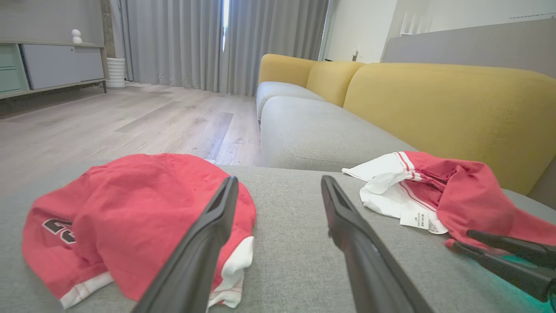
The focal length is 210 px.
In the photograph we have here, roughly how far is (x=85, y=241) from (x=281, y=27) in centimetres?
365.3

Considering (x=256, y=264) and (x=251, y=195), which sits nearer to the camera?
(x=256, y=264)

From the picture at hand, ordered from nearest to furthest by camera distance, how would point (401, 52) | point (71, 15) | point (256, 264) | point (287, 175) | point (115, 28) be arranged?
point (256, 264) < point (287, 175) < point (401, 52) < point (71, 15) < point (115, 28)

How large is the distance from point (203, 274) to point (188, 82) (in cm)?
376.8

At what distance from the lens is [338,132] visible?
2.471 feet

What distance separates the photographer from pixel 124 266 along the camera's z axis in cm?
16.4

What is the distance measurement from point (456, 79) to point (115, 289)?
104.6cm

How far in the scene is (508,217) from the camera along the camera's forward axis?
0.266 m

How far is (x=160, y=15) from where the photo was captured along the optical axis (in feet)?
9.520

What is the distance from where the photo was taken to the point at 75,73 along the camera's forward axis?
1.826 metres

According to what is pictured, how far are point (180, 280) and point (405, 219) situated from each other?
31.3 centimetres

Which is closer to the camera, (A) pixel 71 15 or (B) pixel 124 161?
(B) pixel 124 161

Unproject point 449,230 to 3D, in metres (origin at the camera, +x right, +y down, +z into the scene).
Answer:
(0.226, 0.084, 0.272)

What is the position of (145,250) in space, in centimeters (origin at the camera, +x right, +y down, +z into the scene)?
(-10.4, 6.6, 16.4)

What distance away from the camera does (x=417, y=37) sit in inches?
52.42

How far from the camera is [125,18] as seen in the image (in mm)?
2853

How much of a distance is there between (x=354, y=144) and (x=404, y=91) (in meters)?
0.528

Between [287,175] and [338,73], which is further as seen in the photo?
[338,73]

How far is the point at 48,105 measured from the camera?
166.3 cm

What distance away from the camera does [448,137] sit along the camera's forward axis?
724 millimetres

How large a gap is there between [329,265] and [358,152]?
499mm

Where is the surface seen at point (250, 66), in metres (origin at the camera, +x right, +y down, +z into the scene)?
(-0.422, -1.556, 3.311)

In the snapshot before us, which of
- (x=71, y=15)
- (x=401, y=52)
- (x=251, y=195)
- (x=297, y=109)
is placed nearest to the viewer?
(x=251, y=195)
